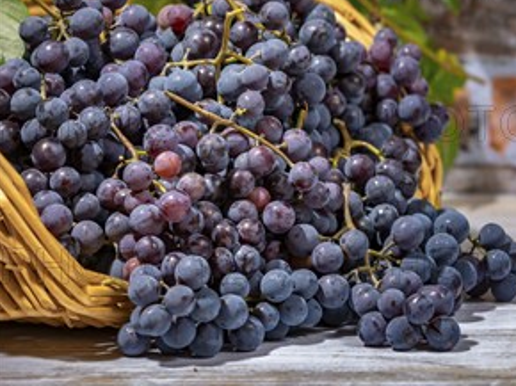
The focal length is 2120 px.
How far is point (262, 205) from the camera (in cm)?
102.6
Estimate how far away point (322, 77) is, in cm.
107.3
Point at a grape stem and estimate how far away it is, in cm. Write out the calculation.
Position in the image: (230, 125)
Opposite edges: (166, 91), (294, 162)
Span in pixels = sqrt((294 - 166)^2 + (162 - 91)^2) = 146 px
True span: about 7.1 cm
Depth = focal length * true span / span in pixels = 2120 * 7.1 / 146 = 103.1 cm
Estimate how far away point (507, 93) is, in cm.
142.5
